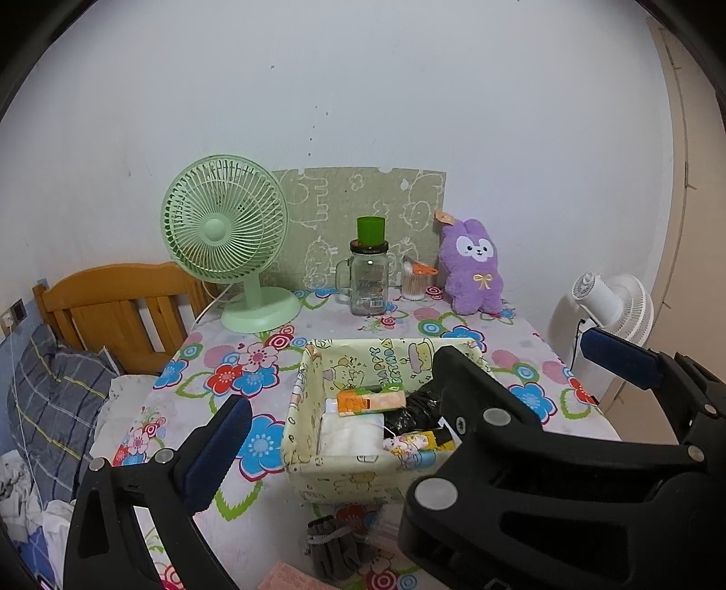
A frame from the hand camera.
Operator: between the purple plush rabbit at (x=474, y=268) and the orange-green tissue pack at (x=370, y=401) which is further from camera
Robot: Of the purple plush rabbit at (x=474, y=268) and the orange-green tissue pack at (x=370, y=401), the one farther from the camera is the purple plush rabbit.
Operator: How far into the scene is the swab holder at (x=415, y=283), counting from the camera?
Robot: The swab holder at (x=415, y=283) is at a depth of 59.2 cm.
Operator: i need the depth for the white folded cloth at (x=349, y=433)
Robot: The picture puts the white folded cloth at (x=349, y=433) at a depth of 26.4 cm.
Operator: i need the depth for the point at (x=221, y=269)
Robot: The point at (x=221, y=269) is at a depth of 39.5 cm.
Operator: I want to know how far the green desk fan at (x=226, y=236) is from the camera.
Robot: From the viewpoint of this photo, the green desk fan at (x=226, y=236) is 36.4 cm away.
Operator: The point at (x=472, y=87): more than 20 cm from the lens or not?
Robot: yes
